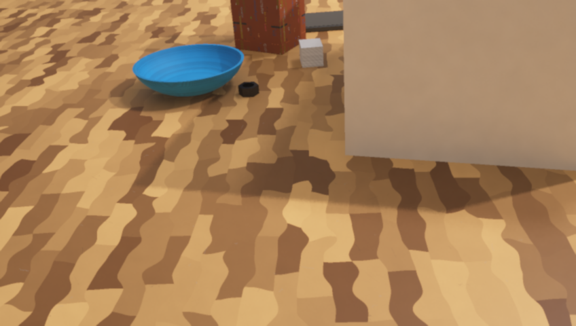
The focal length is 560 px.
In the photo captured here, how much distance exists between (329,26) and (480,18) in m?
0.406

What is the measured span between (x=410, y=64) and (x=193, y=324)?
0.244 metres

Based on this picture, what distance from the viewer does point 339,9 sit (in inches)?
34.65

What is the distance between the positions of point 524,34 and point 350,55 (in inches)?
4.87

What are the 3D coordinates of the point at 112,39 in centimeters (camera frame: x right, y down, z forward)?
(-25.5, -17.9, 81.5)

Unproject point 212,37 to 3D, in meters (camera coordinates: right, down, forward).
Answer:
(-0.106, -0.178, 0.796)

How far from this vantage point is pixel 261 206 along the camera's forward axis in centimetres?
41.5

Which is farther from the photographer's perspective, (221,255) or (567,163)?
(567,163)

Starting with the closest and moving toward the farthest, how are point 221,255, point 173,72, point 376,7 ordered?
point 221,255 → point 376,7 → point 173,72

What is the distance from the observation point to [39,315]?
1.083ft

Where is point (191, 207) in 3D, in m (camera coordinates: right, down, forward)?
(-0.072, 0.033, 0.420)

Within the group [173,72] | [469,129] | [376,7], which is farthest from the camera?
[173,72]

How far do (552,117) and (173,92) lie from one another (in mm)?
358

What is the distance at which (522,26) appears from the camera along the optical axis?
389 millimetres

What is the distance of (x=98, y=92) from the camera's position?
0.637 meters

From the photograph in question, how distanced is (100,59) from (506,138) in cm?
53.0

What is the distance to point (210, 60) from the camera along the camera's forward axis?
2.182 feet

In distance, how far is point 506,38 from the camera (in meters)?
0.396

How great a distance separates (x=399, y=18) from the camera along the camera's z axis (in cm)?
40.7

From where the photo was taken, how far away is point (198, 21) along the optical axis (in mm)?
873

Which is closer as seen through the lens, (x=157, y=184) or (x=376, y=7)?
(x=376, y=7)

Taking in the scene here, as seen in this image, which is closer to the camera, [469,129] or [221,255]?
[221,255]

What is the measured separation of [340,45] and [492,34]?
347 millimetres
